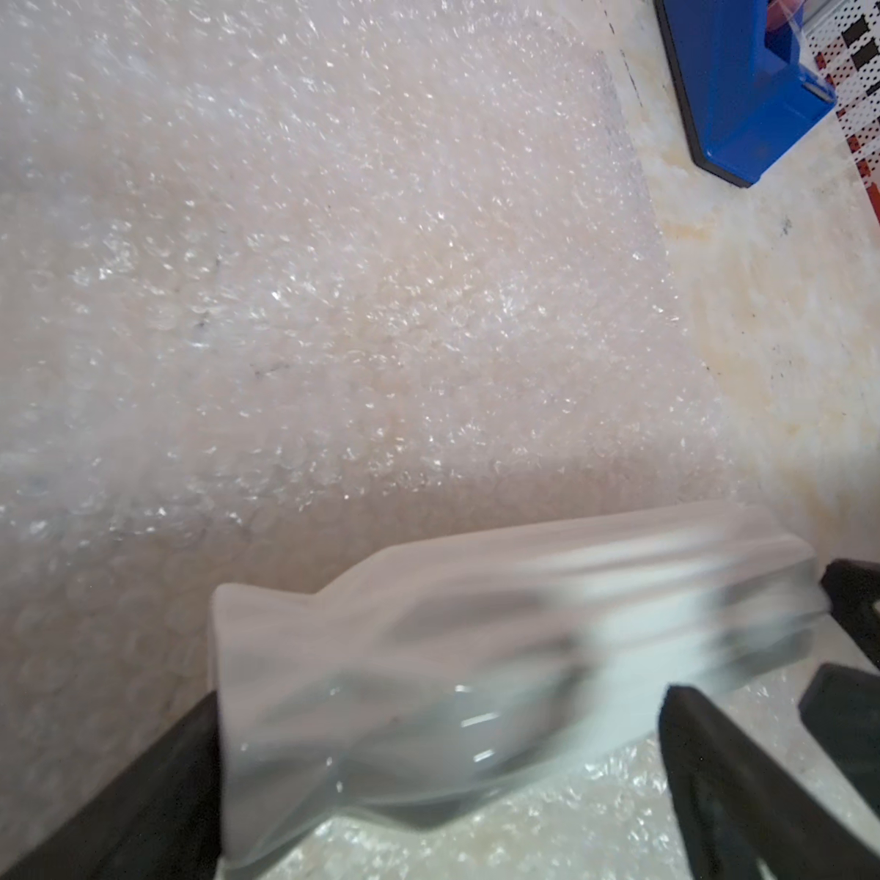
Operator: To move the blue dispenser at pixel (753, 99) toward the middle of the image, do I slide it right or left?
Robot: Left.
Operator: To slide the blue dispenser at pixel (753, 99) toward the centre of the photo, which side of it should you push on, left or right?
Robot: Right.
